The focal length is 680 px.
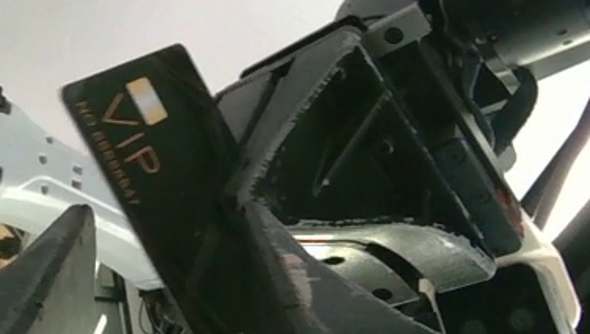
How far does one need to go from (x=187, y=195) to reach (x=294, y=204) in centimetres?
2.9

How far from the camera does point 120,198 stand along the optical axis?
0.172 m

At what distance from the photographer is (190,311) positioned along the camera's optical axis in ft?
0.546

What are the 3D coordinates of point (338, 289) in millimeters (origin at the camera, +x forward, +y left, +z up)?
(97, -5, -17)

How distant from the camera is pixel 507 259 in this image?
26.3cm

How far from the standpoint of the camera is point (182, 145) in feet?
0.578

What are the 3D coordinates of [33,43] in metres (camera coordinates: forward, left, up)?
(0.656, 0.268, 0.127)

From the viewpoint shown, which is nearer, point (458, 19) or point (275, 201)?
point (275, 201)

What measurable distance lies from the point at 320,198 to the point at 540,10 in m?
0.136

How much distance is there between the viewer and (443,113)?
24.1 cm

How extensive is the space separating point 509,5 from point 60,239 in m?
0.217

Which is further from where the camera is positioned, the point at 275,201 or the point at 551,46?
the point at 551,46

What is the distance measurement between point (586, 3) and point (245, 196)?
0.561ft

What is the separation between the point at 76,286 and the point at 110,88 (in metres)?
0.088

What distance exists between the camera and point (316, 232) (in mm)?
195

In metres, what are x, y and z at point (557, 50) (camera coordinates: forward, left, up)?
(0.288, -0.101, 0.046)

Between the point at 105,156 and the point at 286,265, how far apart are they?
0.086 m

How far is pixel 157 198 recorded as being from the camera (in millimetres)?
172

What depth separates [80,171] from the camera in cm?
41.7

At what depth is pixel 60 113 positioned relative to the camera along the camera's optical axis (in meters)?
0.716
